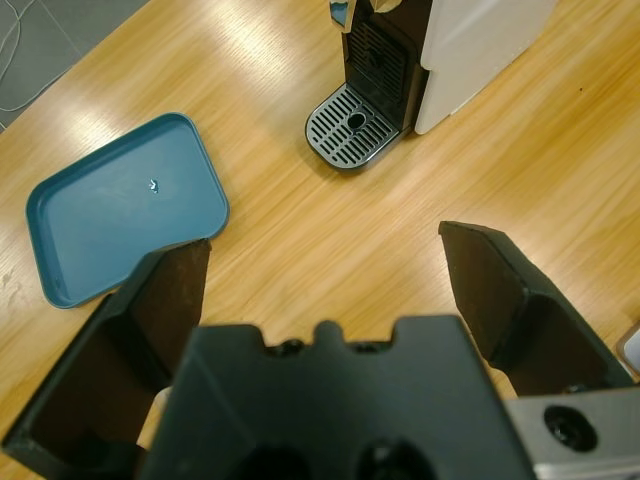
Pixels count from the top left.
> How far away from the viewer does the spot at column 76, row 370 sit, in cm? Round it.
6
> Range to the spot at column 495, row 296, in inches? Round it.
3
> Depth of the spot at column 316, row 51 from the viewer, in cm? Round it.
36
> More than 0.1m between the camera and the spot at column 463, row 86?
Yep.
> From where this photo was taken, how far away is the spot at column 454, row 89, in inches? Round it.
11
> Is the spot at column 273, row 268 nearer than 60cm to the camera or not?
Yep.
